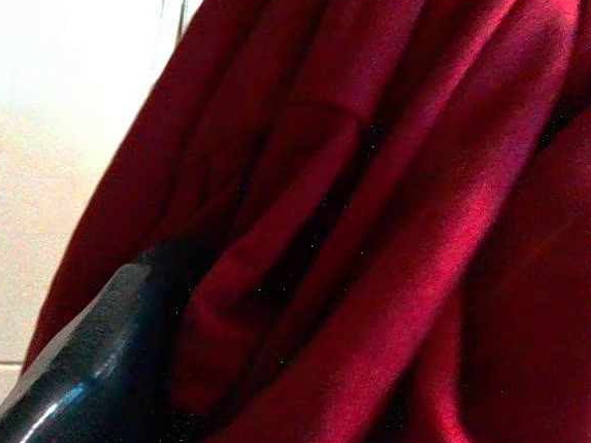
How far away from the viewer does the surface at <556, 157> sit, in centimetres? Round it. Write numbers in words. six centimetres
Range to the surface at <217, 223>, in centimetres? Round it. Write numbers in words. nine centimetres
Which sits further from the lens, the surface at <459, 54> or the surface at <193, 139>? the surface at <193, 139>
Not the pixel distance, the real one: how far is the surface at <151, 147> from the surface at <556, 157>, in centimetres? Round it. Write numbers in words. eight centimetres
